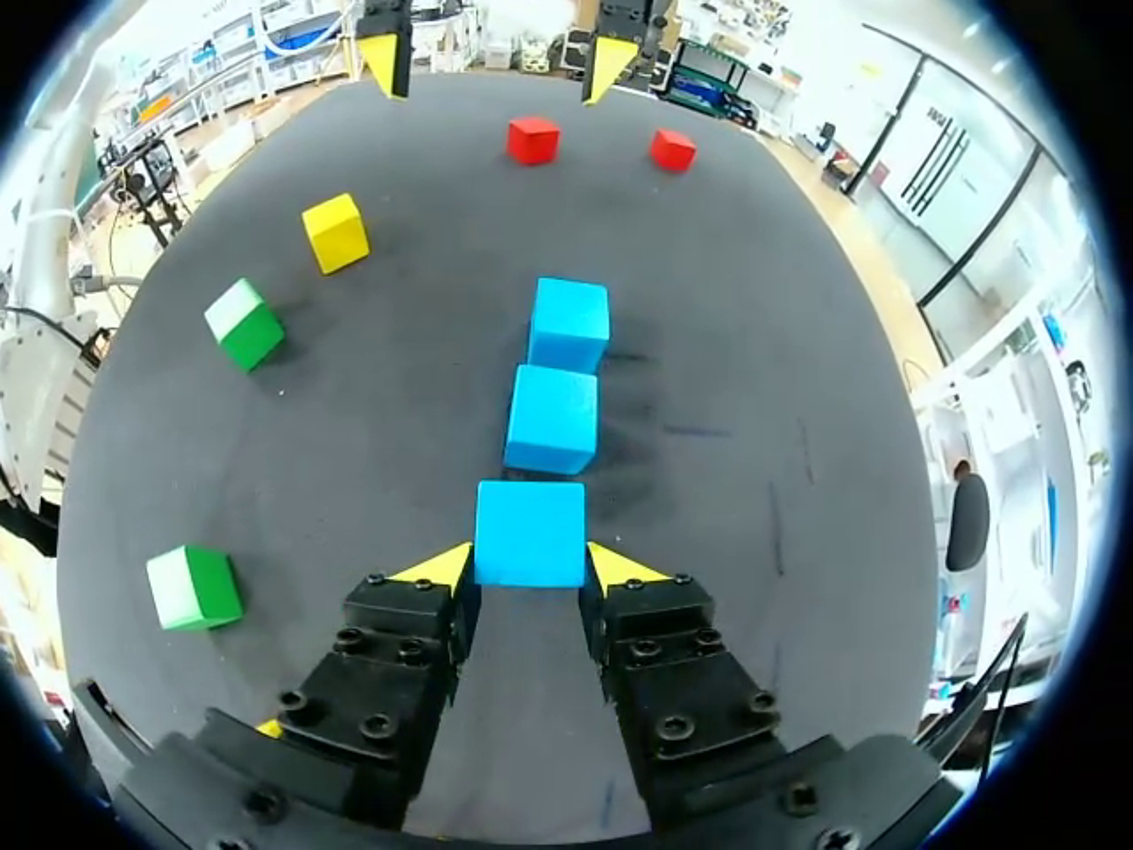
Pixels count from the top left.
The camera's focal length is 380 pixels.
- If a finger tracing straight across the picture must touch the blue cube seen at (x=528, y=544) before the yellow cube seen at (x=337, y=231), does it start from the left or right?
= right
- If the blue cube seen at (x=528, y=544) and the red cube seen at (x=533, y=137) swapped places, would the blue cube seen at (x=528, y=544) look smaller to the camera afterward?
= yes
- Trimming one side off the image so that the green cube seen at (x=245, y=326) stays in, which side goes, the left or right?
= right
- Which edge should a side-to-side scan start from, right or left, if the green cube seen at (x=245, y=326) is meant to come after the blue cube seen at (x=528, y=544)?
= right
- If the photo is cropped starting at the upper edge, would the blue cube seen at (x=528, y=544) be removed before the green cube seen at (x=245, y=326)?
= no
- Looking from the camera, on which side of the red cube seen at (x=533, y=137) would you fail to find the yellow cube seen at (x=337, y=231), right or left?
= right
